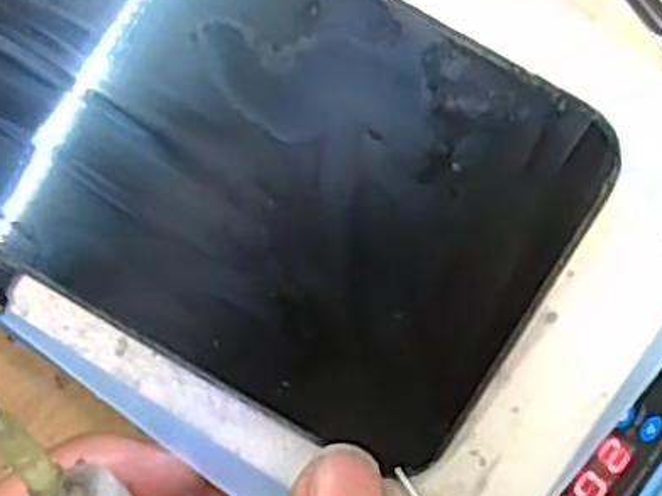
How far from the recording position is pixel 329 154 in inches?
6.96

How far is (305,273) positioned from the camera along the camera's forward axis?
18.0 centimetres

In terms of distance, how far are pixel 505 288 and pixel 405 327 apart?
0.019 meters

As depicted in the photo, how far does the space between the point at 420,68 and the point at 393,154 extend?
15mm

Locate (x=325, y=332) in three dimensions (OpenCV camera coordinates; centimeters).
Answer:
(-0.1, 1.5, 18.2)

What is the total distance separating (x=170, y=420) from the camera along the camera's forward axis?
0.189 metres

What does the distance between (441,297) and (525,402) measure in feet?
0.083

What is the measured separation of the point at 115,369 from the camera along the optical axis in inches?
7.48

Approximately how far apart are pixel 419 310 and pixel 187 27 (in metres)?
0.064

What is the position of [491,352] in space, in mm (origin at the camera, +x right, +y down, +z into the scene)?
(28, 19, 179)

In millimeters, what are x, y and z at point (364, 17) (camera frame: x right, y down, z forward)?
(6, -39, 173)

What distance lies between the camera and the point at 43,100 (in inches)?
7.13

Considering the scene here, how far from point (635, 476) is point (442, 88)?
0.136 metres

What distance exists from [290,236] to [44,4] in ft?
0.198

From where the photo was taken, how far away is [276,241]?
17.9 centimetres

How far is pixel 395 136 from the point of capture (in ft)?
0.573

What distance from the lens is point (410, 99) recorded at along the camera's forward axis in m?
0.174

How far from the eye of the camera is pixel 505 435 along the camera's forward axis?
0.604 feet
